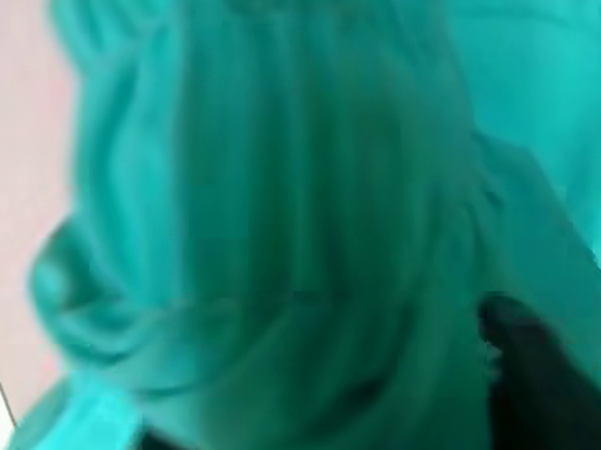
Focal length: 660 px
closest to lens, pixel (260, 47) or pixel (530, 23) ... pixel (260, 47)
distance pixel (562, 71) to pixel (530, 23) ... 1.9 centimeters
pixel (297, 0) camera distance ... 6.7 centimeters
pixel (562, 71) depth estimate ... 20.4 centimeters
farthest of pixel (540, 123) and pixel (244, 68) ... pixel (540, 123)
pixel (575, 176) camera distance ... 19.7 centimeters
